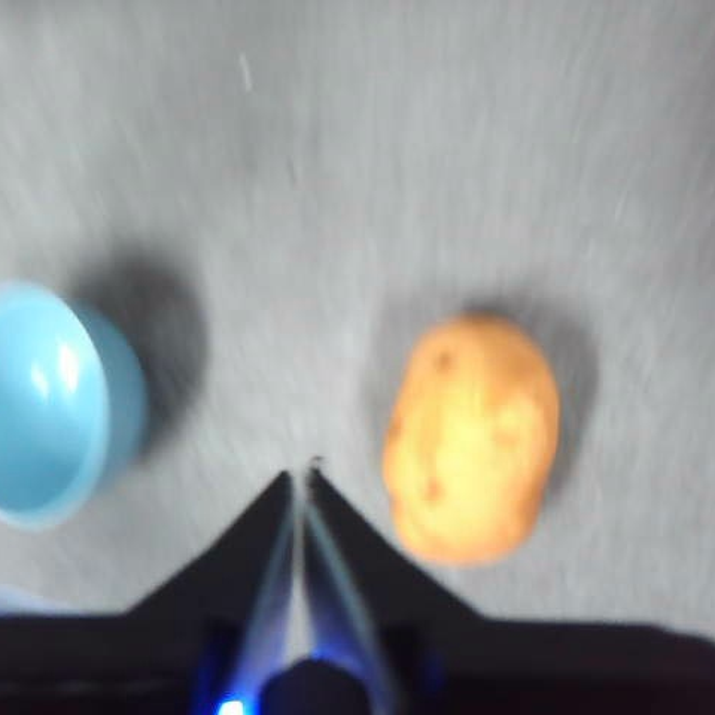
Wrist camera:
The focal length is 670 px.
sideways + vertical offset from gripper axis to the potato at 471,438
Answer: You'd move 5.9 centimeters to the right and 4.0 centimeters down.
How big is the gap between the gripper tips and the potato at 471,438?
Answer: Something like 11.8 centimeters.
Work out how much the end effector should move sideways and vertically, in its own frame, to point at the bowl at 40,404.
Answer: The sideways and vertical offset from the gripper's axis to the bowl at 40,404 is 15.7 centimeters to the left and 10.0 centimeters down.
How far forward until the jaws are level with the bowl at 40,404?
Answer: Close to 25.0 centimeters.
